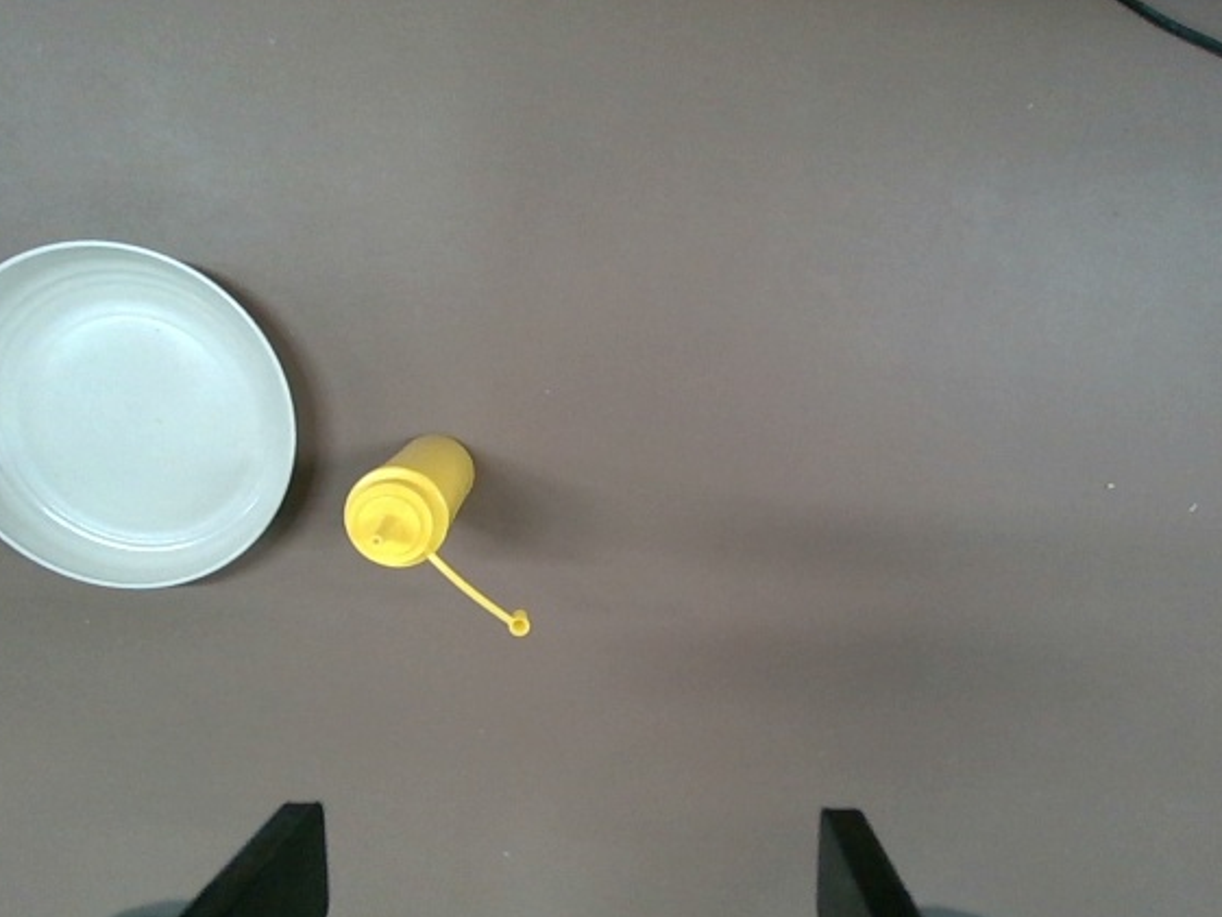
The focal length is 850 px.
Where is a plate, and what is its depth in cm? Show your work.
Location: (114, 412)
Endpoints: (114, 245), (114, 584)
Size in the image = 584 - 245 = 339 px
True size ≈ 19.6 cm
Distance from the camera = focal length × true size / size in the image = 850 × 19.6 / 339 = 49.1 cm
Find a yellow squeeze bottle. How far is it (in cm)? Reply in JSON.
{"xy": [399, 510], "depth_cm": 37.7}
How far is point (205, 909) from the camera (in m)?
0.12
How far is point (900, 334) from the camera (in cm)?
52.9
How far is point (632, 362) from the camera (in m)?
0.52
